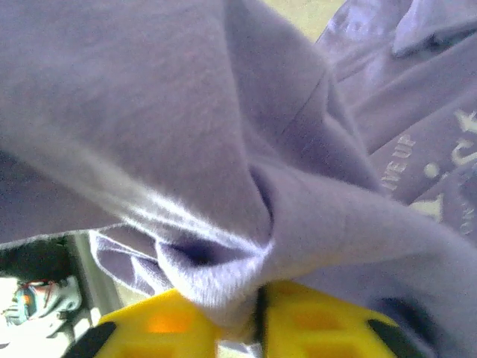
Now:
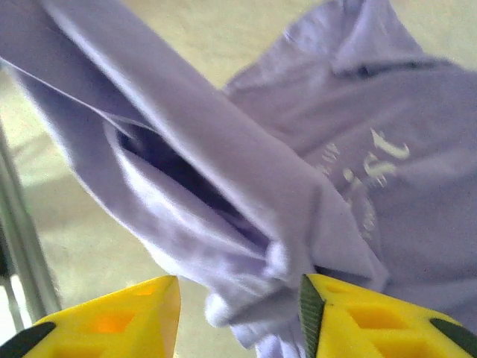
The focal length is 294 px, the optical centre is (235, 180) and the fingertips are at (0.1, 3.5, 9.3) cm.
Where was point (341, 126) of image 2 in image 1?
[414, 114]
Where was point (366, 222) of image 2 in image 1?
[461, 224]
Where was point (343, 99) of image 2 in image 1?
[411, 82]
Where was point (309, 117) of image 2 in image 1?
[372, 111]
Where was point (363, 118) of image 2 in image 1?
[442, 100]
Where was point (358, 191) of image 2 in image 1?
[448, 187]
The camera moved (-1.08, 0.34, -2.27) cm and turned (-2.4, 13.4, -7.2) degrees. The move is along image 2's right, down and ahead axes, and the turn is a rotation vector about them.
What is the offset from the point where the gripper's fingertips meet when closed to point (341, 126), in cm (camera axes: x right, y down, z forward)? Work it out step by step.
Same point in image 1: (414, 114)
Lens distortion: small
Without the rotation = (414, 114) rotated by (2.4, -13.4, 7.2) degrees = (338, 125)
Disparity in x = 338 - 341 = -3 px, too small to triangulate
Depth by eye ≈ 29.7 cm
Right of the camera ≈ 10.9 cm
Down from the camera ≈ -5.5 cm
Offset = (right, down, depth) - fingertips = (10.9, -5.5, 29.7) - (0.1, 3.5, 9.3) = (10.8, -9.0, 20.4) cm
Is that point where the fingertips would close? no
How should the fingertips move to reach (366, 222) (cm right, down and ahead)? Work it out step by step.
Same point in image 1: (461, 224)
Lens distortion: small
Without the rotation = (461, 224) rotated by (2.4, -13.4, 7.2) degrees = (361, 227)
Disparity in x = 361 - 366 = -5 px, too small to triangulate
Depth by eye ≈ 24.3 cm
Right of the camera = (x - centre x) · depth / focal length = (366 - 235) · 24.3 / 294 = 10.8 cm
Down from the camera = (y - centre y) · depth / focal length = (222 - 180) · 24.3 / 294 = 3.5 cm
Offset = (right, down, depth) - fingertips = (10.8, 3.5, 24.3) - (0.1, 3.5, 9.3) = (10.7, 0.0, 15.0) cm
Is that point where the fingertips would close? no
